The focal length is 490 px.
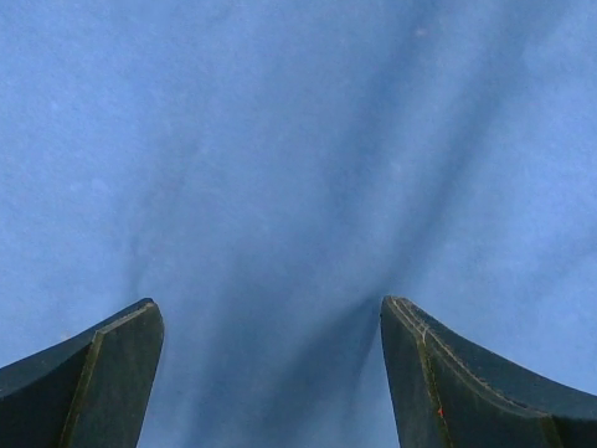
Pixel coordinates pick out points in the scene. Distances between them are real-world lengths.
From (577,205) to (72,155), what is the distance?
17.3 cm

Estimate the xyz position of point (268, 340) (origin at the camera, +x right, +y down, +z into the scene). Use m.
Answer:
(-0.010, 0.040, 0.165)

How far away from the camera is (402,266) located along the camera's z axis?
167mm

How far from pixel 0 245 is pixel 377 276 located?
4.96 inches

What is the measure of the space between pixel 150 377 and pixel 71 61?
0.337 feet

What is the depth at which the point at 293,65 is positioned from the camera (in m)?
0.161

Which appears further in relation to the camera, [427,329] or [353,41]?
[353,41]

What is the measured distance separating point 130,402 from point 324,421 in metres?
0.076

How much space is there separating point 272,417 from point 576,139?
0.143m

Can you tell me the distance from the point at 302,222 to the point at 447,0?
0.087 meters

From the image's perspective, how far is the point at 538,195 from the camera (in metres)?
0.169

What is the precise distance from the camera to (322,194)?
0.536ft

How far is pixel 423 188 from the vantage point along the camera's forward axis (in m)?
0.166

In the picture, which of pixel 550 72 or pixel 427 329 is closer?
pixel 427 329

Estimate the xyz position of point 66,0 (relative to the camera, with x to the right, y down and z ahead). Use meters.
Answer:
(-0.074, -0.071, 0.156)

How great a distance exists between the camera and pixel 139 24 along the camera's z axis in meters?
0.158

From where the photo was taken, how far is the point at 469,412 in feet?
0.253

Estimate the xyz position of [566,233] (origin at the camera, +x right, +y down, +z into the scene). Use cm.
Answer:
(9.4, 0.4, 17.1)

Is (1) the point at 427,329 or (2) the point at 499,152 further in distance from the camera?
(2) the point at 499,152

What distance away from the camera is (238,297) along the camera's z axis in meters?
0.163

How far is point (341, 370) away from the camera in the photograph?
0.167 meters
